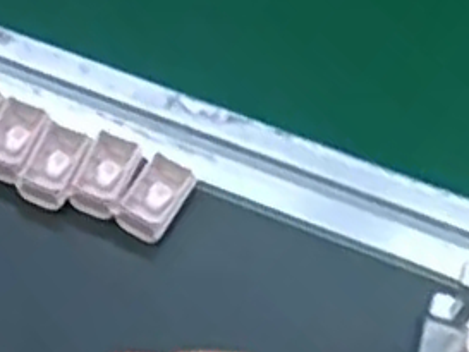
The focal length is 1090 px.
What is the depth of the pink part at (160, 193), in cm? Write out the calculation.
Opposite edges: (177, 164), (130, 235)
Actual size ≈ 3.6 cm
Size in the image = √((177 − 130)² + (235 − 164)²) = 85 px
Distance from the camera = focal length × actual size ÷ size in the image = 1090 × 3.6 ÷ 85 = 46.2 cm
